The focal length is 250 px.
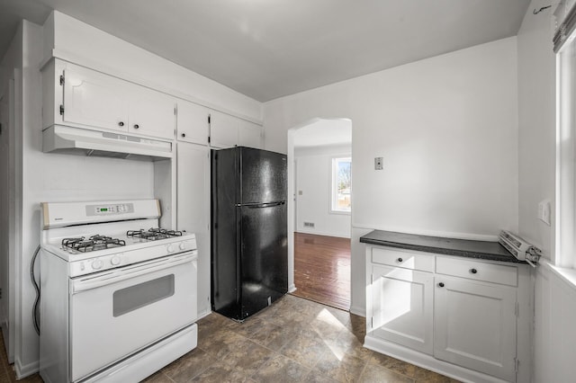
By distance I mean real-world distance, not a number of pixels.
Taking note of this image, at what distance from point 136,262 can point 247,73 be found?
6.67 ft

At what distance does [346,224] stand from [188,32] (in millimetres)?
5421

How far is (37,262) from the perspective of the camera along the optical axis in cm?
174

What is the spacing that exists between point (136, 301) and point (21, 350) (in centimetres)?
90

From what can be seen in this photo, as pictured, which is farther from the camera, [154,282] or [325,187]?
[325,187]

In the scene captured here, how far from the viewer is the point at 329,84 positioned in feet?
9.30

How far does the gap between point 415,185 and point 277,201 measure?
56.2 inches

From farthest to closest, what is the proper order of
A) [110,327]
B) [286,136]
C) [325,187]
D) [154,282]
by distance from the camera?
1. [325,187]
2. [286,136]
3. [154,282]
4. [110,327]

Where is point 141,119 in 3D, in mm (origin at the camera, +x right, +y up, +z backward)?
(-1244, 616, -2107)

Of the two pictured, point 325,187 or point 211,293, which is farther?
point 325,187

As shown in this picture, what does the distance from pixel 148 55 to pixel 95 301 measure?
6.53 ft

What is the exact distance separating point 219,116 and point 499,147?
2.64 meters

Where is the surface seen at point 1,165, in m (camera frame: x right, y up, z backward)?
(-2.54, 0.23, -2.19)

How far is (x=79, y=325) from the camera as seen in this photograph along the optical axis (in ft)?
4.53

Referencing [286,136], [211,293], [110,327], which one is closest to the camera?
[110,327]

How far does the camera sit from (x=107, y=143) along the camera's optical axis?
1.79 m

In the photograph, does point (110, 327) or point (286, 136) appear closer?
point (110, 327)

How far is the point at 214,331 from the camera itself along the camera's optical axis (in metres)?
2.28

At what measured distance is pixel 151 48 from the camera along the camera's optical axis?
2146 mm

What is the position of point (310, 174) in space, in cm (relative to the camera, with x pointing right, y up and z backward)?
(65, 47, -702)

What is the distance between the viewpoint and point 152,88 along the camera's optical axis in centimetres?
218

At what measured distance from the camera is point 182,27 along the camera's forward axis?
1856mm

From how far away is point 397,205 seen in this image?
7.88ft
